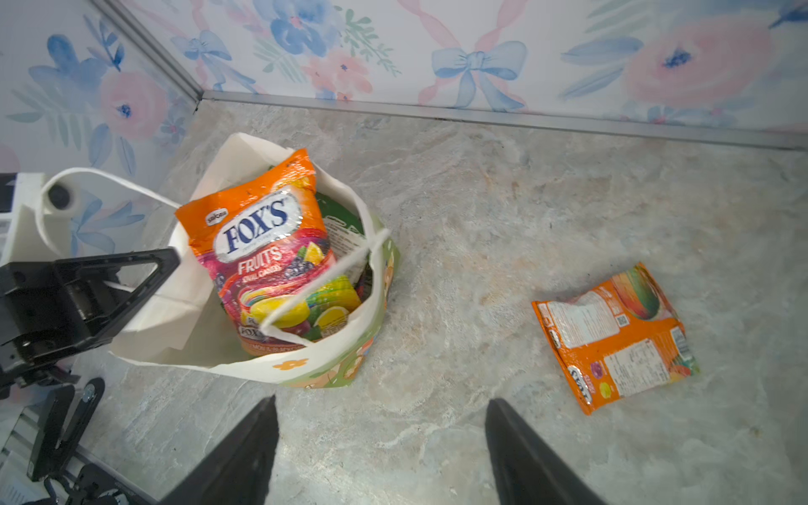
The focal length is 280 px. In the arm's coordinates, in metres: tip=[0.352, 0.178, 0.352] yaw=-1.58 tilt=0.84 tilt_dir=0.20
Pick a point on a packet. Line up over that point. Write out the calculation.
Packet: at (615, 332)
Where the gripper would land: (431, 373)
Gap right in the image ≈ 0.225 m
Gap up in the image ≈ 0.045 m
Image right, in the arm's axes = (cos(yaw), sin(yaw)) = (cos(-1.58), sin(-1.58)) = (-0.009, -1.000)
Image up, in the arm's axes = (-sin(yaw), cos(yaw)) = (1.000, -0.009)
Move = gap right · image right + gap up · image up = 0.225 · (-0.009, -1.000) + 0.045 · (1.000, -0.009) = (0.043, -0.225) m
Goal = tip + move = (0.352, 0.178) + (0.043, -0.225) = (0.395, -0.047) m
Distance to move = √(0.043² + (-0.225)²) = 0.229 m
Lined up before the move (within 0.02 m)? 0.229 ≥ 0.02, so no
